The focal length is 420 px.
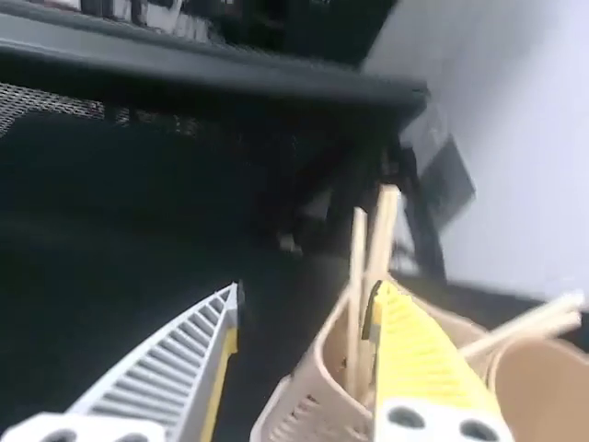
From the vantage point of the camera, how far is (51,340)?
1.021 ft

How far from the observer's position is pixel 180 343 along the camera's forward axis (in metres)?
0.096

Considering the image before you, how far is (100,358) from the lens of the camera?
1.021 ft

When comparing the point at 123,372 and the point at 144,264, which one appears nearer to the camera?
the point at 123,372

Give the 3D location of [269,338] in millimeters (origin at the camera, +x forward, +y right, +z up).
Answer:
(347, -13, -102)

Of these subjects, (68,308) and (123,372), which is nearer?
(123,372)

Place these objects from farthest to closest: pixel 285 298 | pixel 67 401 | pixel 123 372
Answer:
pixel 285 298, pixel 67 401, pixel 123 372

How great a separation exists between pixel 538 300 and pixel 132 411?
1.503ft

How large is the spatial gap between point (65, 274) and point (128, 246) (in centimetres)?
5.3

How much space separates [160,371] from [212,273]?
0.289m

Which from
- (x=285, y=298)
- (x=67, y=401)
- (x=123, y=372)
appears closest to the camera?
(x=123, y=372)

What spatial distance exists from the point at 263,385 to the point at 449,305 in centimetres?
19.7

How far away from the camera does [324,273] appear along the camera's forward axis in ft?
1.302

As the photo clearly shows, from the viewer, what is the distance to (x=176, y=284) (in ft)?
1.177

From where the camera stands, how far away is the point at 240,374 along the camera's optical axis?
32.4 cm

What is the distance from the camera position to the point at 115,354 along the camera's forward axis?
1.033 feet

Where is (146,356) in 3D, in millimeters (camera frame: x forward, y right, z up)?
(90, -30, -30)

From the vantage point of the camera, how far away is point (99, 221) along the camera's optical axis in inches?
14.99

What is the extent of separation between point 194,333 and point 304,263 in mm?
302

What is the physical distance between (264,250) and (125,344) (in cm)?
14.4

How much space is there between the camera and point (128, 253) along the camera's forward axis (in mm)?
367

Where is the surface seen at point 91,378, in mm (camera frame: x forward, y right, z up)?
(302, -139, -117)
